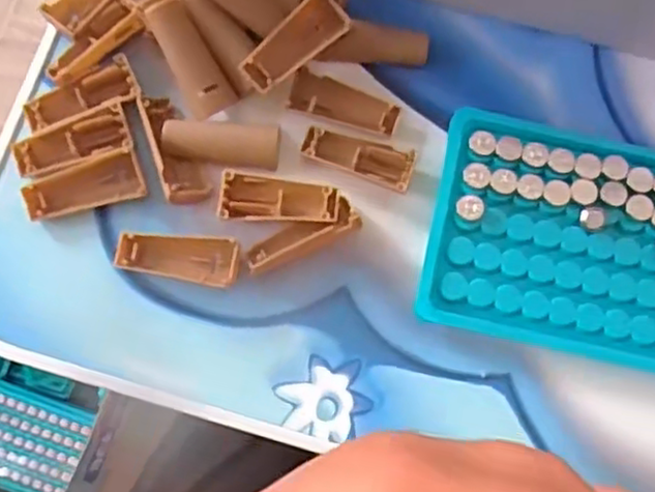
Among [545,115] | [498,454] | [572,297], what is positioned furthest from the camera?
[545,115]

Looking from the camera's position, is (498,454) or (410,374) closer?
(498,454)

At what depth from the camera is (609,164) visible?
30.3 cm

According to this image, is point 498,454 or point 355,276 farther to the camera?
point 355,276

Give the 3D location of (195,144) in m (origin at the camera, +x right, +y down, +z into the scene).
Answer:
(-0.057, -0.044, 0.313)

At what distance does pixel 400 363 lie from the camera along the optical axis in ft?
0.971

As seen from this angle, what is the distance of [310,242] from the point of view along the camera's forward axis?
29.7 cm

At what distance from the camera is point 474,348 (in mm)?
295

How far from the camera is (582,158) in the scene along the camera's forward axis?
0.994 ft

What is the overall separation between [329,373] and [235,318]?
46mm

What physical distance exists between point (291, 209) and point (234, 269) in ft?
0.115

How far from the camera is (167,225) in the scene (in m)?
0.310

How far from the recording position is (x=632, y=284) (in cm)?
29.6

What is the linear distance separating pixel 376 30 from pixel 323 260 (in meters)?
0.106

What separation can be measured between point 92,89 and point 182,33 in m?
0.047

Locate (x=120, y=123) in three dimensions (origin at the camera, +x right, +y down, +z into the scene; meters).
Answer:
(-0.089, -0.052, 0.312)

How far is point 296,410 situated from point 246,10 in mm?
174

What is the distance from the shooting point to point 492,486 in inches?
7.02

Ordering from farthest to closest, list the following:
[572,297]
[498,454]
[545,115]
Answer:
[545,115] > [572,297] > [498,454]

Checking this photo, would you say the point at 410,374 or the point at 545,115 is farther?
the point at 545,115

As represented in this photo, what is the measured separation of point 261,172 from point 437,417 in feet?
0.419

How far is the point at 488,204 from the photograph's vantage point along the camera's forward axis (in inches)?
12.00

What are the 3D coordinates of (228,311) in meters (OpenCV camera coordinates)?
(-0.042, 0.028, 0.304)
